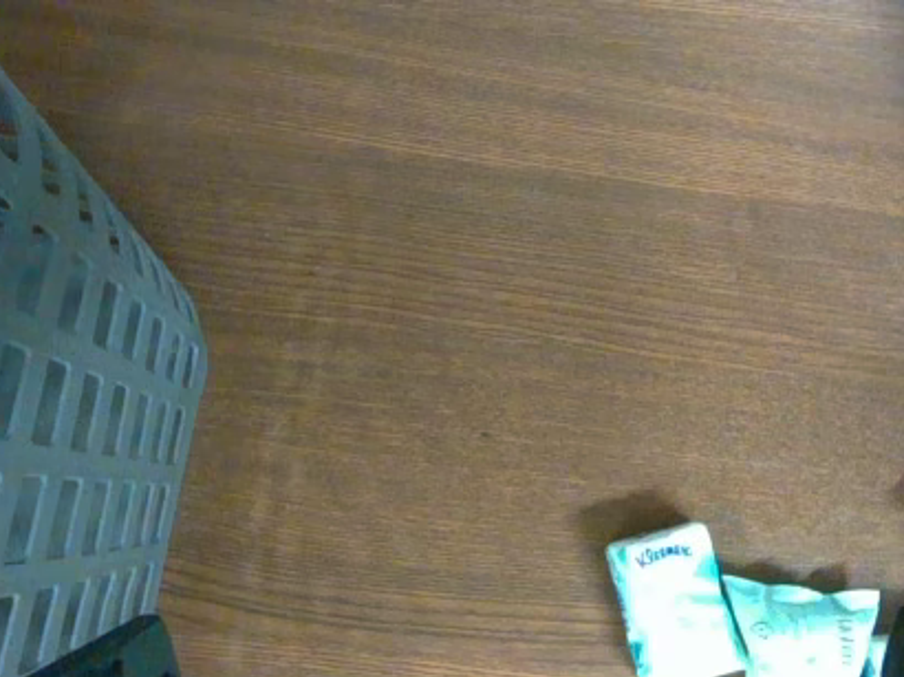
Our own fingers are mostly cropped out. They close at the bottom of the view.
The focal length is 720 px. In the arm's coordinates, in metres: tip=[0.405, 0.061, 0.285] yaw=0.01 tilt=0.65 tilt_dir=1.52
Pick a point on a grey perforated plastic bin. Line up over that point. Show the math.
Grey perforated plastic bin: pixel (16, 349)
Spot straight below the gripper: (511, 566)
Offset right in the picture ≈ -0.151 m
Offset up in the picture ≈ 0.070 m
Picture right, in the arm's axes = (cos(yaw), sin(yaw)) = (cos(0.01), sin(0.01)) = (1.000, 0.010)
Picture up, in the arm's axes = (-sin(yaw), cos(yaw)) = (-0.010, 1.000)
Move = offset right · picture right + offset up · picture up = -0.151 · (1.000, 0.010) + 0.070 · (-0.010, 1.000) = (-0.152, 0.068) m
Target = tip + move = (0.405, 0.061) + (-0.152, 0.068) = (0.253, 0.129) m
Length of the move = √((-0.152)² + 0.068²) = 0.167 m
Lined up before the move (within 0.02 m)? 0.167 ≥ 0.02, so no
